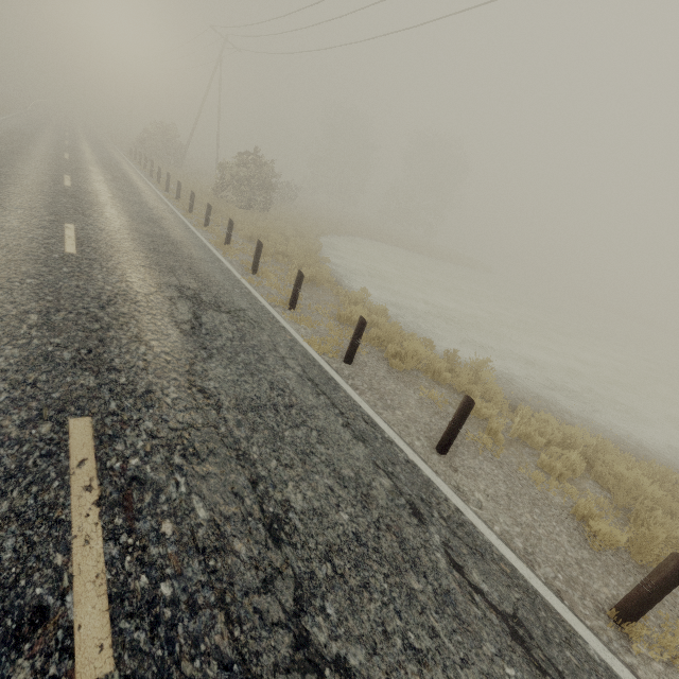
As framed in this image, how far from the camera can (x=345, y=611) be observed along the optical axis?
2.58 metres

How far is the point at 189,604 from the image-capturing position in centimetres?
231

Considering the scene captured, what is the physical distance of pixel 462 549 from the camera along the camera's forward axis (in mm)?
3529

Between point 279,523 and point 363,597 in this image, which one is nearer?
point 363,597

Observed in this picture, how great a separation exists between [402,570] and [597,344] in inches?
1008

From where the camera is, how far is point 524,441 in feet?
21.1

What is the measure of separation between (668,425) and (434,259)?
1118 inches

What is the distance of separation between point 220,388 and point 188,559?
2244 millimetres

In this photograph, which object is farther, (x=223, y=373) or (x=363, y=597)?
(x=223, y=373)

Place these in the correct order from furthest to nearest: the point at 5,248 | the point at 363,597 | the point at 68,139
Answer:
the point at 68,139 → the point at 5,248 → the point at 363,597

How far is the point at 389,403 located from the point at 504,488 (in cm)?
215

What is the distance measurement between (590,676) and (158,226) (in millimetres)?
13146

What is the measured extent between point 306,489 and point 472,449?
3330 millimetres

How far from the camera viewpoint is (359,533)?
326 centimetres

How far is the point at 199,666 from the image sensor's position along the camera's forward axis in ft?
6.72

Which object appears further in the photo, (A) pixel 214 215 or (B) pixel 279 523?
(A) pixel 214 215

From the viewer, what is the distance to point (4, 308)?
4.57 metres

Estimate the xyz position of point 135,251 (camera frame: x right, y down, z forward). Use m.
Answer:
(-4.88, -2.09, 8.12)

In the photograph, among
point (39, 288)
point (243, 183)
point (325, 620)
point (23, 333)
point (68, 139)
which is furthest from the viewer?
point (68, 139)

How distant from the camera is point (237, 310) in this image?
7094 mm

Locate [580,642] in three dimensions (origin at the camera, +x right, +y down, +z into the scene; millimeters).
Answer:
(2177, 2732, 3062)

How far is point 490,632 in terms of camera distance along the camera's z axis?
2.83 m

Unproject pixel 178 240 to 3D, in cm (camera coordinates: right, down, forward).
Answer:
(-492, -304, 1040)
